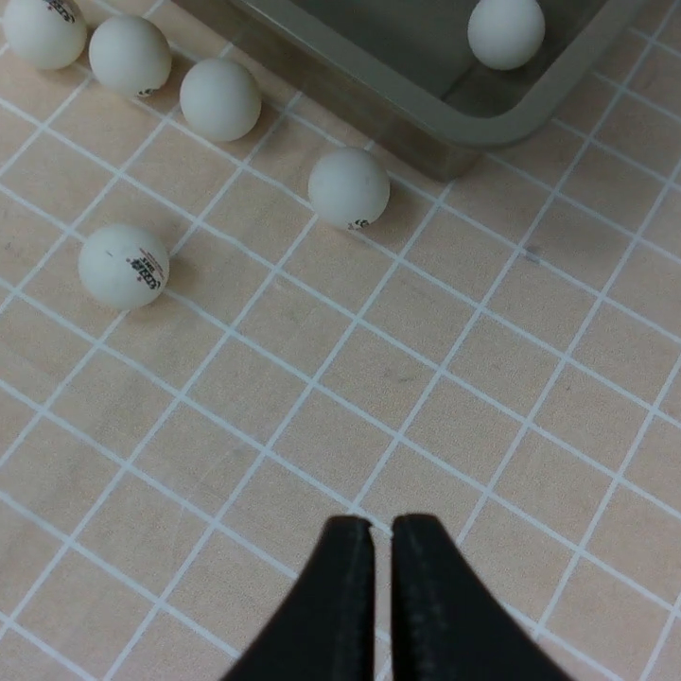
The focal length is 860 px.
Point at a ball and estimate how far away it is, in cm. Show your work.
Pixel: (125, 256)
Opposite edges: (80, 255), (167, 278)
Size in pixels = √((167 − 80)² + (278 − 255)²) = 90 px
Physical size ≈ 3.9 cm
Distance = focal length × physical size / size in pixels = 860 × 3.9 / 90 = 37.3 cm
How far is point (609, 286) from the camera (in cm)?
43.3
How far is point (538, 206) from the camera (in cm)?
44.6
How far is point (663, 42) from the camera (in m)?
0.488
